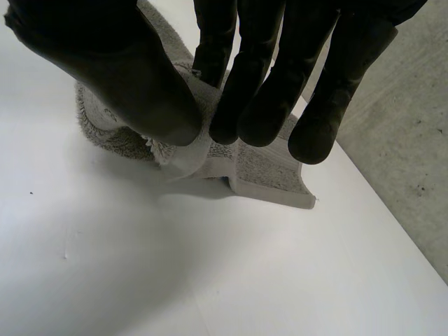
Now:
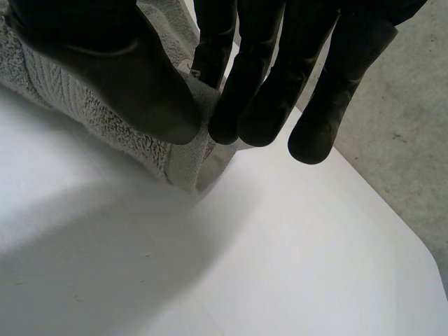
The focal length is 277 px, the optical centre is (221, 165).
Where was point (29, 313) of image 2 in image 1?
out of view
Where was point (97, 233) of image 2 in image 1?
out of view
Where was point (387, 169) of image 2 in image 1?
out of view
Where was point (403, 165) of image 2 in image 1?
out of view
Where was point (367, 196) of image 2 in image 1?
out of view
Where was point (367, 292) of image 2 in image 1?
out of view
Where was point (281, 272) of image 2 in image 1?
out of view
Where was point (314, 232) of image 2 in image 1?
out of view
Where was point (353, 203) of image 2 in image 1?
out of view
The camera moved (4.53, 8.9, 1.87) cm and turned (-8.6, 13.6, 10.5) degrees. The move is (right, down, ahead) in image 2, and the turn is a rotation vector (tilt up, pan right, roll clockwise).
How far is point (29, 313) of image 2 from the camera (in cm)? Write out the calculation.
Match in image 1: out of view, so can't triangulate
Depth by eye: about 11.8 cm
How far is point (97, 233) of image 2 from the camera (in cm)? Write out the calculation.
Match in image 1: out of view, so can't triangulate
Depth by eye: about 15.6 cm
